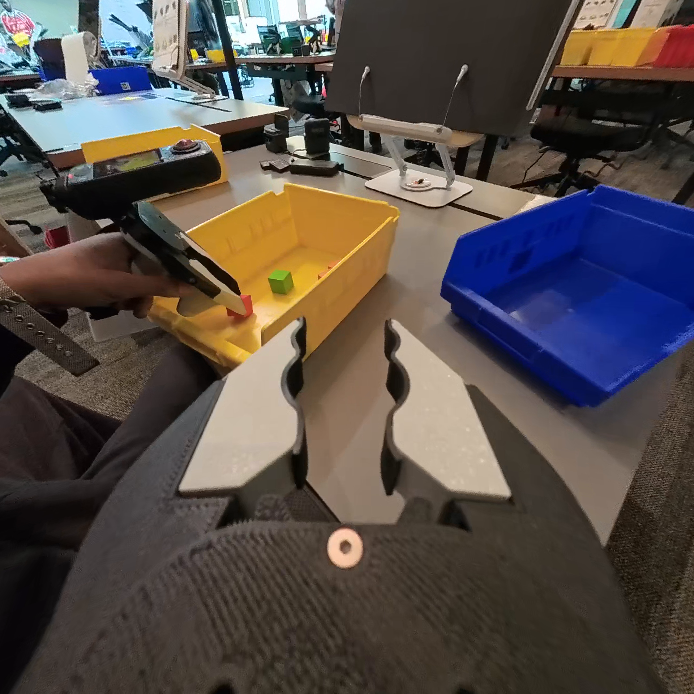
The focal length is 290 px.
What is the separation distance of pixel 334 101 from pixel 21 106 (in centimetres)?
169.2

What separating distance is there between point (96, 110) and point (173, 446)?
6.053ft

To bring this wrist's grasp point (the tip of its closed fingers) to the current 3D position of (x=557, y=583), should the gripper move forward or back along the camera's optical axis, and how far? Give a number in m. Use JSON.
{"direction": "back", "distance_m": 0.104}

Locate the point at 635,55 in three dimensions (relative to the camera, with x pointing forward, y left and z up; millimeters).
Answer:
(1125, -1114, 1127)

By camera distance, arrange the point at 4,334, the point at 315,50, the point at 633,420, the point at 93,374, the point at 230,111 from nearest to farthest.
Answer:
the point at 4,334 < the point at 633,420 < the point at 230,111 < the point at 93,374 < the point at 315,50

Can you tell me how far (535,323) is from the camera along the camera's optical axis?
1.245ft

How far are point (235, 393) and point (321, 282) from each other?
21.8cm

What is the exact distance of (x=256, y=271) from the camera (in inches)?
18.94

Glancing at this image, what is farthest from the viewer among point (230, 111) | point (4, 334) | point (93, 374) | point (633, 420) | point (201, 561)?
point (93, 374)

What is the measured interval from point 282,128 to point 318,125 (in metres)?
0.16

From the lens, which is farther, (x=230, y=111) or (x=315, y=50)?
(x=315, y=50)

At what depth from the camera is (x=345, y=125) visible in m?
2.40

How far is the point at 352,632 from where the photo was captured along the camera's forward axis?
0.04 m

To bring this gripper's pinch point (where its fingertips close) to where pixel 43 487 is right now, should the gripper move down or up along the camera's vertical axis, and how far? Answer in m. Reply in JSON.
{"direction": "down", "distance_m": 0.153}

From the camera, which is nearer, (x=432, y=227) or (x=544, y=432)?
(x=544, y=432)

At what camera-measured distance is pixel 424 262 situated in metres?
0.49

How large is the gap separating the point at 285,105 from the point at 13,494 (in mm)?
3984

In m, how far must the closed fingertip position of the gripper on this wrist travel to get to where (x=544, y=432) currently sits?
0.25

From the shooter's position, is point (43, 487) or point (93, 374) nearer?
point (43, 487)

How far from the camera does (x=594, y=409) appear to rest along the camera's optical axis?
0.29m

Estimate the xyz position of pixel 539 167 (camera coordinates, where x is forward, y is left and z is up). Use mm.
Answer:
(2666, -1766, 1647)

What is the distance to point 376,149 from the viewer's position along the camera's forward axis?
2.76 meters

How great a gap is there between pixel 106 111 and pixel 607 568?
1.81 metres

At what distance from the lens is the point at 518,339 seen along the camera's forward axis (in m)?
0.31

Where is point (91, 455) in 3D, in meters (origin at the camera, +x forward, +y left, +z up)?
(0.511, 0.448, -0.191)

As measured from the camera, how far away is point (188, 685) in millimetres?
37

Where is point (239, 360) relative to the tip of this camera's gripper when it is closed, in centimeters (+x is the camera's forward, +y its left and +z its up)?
(13.8, 10.8, -2.8)
